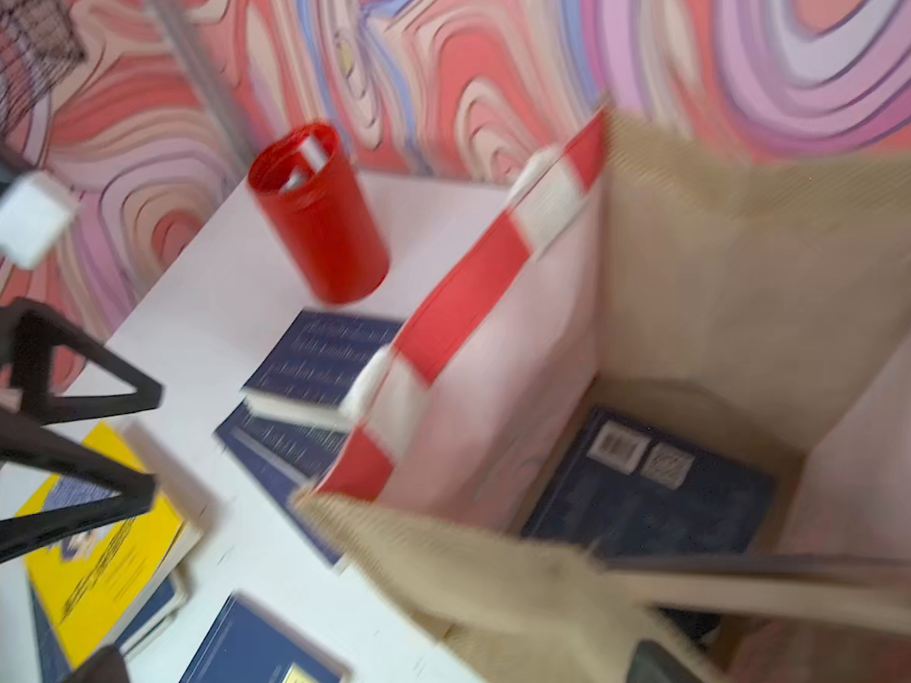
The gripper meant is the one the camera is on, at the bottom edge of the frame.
the navy book at (x=287, y=453) lateral offset from jaws: 96 mm to the left.
the navy book at (x=287, y=453) approach depth from fingertips: 354 mm.
